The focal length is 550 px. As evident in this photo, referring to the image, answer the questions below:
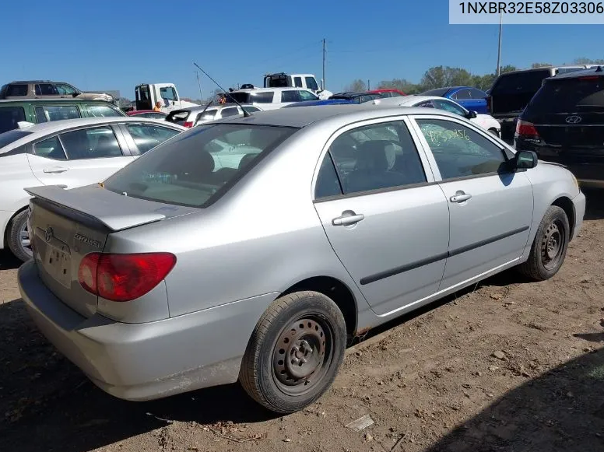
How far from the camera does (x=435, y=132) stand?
3.92 metres

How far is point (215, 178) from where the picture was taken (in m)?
3.03

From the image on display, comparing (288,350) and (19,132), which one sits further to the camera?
(19,132)

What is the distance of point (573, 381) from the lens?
3.21 metres

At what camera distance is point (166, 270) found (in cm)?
241

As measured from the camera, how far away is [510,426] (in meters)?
2.82

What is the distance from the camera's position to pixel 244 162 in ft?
9.96

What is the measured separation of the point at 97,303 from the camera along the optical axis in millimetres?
2498

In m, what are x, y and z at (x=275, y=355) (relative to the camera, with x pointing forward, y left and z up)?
(2.86, 0.14, -0.68)

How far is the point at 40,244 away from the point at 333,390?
1877mm

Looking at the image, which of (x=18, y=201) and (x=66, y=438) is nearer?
(x=66, y=438)

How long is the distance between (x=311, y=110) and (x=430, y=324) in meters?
1.80

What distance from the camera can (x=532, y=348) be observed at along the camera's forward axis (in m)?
3.62

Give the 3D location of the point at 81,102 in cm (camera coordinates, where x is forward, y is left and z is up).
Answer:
(893, 360, 202)

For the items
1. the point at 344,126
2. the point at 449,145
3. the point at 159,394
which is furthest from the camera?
the point at 449,145

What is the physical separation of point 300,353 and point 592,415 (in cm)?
158

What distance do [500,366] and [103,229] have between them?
251cm

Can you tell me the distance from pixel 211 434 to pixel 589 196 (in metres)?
7.54

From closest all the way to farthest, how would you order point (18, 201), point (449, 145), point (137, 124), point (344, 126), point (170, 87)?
point (344, 126), point (449, 145), point (18, 201), point (137, 124), point (170, 87)

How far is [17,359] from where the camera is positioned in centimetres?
366

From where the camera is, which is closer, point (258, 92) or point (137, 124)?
point (137, 124)

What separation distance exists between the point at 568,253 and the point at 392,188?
10.4 feet

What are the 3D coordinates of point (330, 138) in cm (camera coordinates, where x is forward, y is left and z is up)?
(321, -17, 51)
